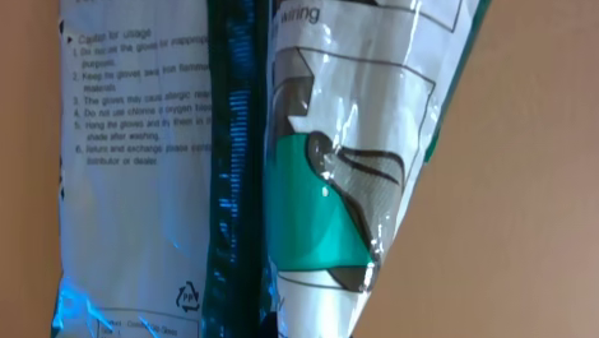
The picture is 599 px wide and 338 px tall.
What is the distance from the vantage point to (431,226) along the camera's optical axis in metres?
0.248

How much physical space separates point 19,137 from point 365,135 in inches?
8.07

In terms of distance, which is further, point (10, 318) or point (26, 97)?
point (10, 318)

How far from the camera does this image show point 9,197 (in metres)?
0.219

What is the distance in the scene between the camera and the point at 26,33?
190mm

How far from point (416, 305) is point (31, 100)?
0.253m

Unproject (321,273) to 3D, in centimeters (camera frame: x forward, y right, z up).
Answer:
(6.6, 0.4, -1.7)

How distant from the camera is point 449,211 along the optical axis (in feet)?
0.799

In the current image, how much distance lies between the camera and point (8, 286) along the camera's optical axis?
0.239 meters

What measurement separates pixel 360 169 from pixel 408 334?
0.253 m

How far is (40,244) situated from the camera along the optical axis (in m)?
0.231

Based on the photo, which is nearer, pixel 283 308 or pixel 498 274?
pixel 283 308

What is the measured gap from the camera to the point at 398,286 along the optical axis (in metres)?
0.265

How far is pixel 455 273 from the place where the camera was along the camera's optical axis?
26.5cm

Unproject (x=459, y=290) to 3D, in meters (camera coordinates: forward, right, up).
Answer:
(0.271, 0.107, -0.081)

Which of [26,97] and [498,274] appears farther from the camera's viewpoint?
[498,274]

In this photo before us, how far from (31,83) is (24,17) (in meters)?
0.030
